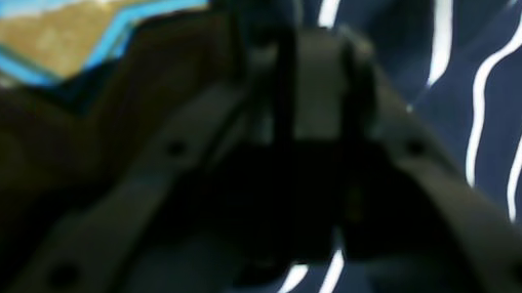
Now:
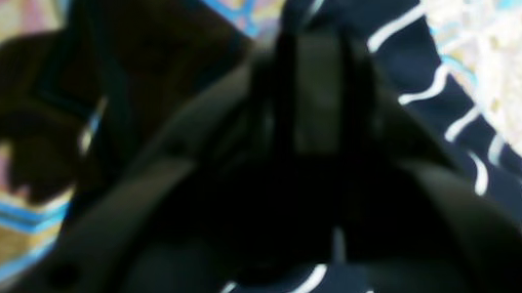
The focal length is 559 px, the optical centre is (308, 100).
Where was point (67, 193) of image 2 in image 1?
hidden
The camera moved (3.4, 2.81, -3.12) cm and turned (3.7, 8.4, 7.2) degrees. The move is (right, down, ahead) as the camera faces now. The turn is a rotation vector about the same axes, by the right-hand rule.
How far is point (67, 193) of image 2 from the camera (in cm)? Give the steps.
In image 1: hidden, so can't triangulate
Estimated depth ≈ 15.3 cm
